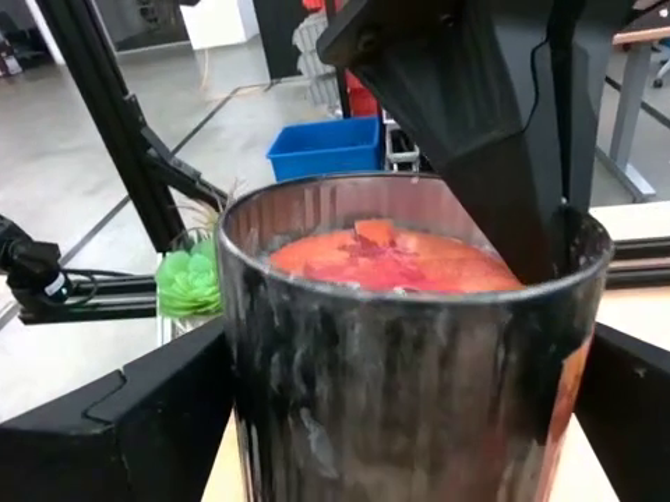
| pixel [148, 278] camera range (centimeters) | 71 |
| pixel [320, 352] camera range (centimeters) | 7 |
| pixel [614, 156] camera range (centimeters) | 227 |
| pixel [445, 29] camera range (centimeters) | 10 |
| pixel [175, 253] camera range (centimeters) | 46 |
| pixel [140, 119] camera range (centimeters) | 49 |
